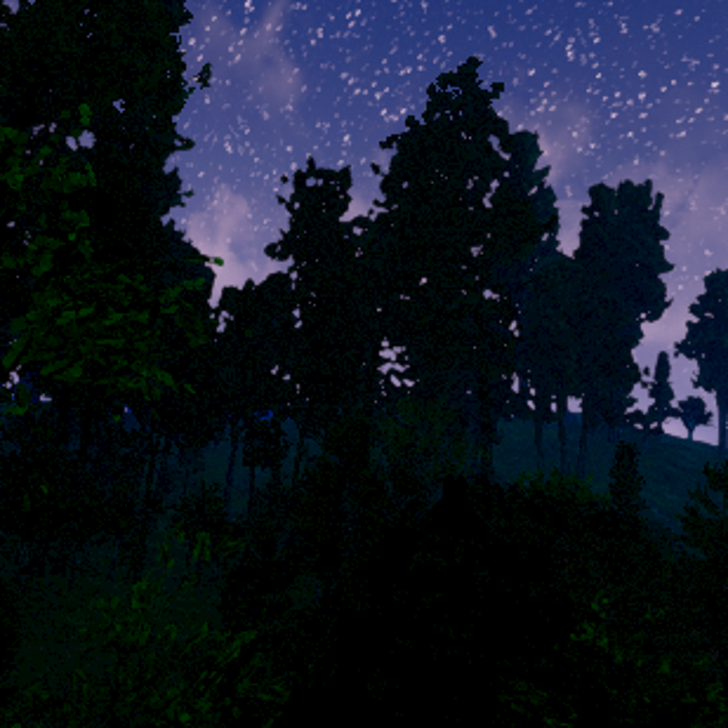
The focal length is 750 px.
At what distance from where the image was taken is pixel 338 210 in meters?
69.5

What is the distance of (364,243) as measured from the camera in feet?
251

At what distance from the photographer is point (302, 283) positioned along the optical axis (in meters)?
69.5

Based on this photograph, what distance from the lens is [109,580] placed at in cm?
5299

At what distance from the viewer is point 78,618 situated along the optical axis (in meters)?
37.0

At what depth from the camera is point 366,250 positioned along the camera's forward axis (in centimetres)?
7124
